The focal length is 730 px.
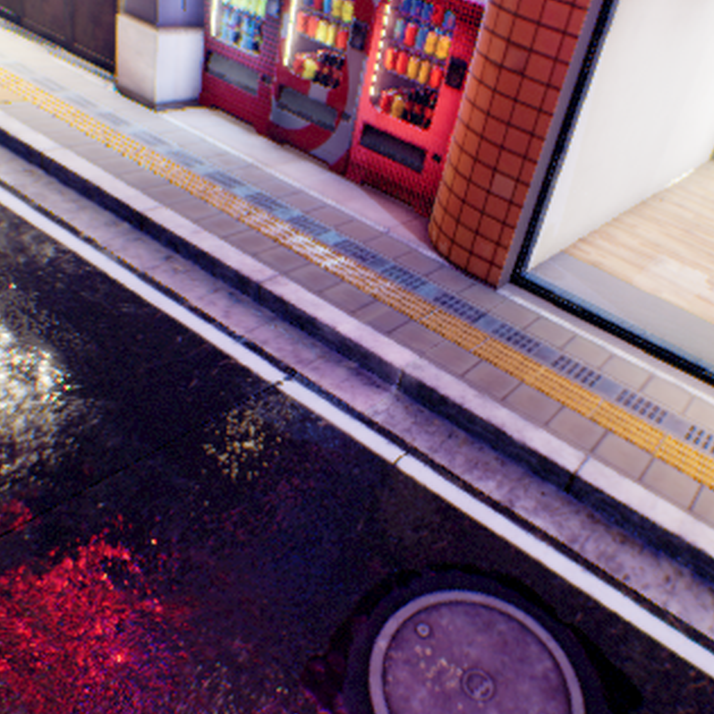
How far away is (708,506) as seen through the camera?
14.6ft

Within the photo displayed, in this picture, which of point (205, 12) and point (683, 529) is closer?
point (683, 529)

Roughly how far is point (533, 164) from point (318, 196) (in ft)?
7.94

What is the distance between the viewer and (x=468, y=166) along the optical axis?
6.11 meters

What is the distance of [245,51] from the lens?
8139 millimetres

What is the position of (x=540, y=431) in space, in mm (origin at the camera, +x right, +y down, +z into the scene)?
(1249, 494, 4778)

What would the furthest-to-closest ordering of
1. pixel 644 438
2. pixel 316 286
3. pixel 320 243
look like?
pixel 320 243 > pixel 316 286 > pixel 644 438

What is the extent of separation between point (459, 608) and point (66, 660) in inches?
71.9

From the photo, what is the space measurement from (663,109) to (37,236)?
6.61 meters

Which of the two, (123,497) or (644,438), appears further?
(644,438)

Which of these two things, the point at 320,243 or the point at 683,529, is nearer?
the point at 683,529

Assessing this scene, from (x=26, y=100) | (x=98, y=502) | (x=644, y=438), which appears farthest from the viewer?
(x=26, y=100)

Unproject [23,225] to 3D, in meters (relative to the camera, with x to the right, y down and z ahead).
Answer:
(-2.66, -1.08, 6.17)

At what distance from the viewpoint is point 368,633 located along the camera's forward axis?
3.60 meters

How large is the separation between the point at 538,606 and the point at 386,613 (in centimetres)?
85

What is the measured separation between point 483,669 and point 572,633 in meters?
0.57

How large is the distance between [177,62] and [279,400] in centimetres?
503

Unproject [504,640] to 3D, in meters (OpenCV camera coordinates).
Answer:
(0.76, 1.43, 3.68)

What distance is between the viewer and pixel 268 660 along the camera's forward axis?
3416 millimetres

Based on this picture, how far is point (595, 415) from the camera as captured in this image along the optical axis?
16.5ft

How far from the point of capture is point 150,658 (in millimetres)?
3348

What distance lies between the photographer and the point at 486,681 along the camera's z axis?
3485 mm

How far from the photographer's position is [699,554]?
4150 mm
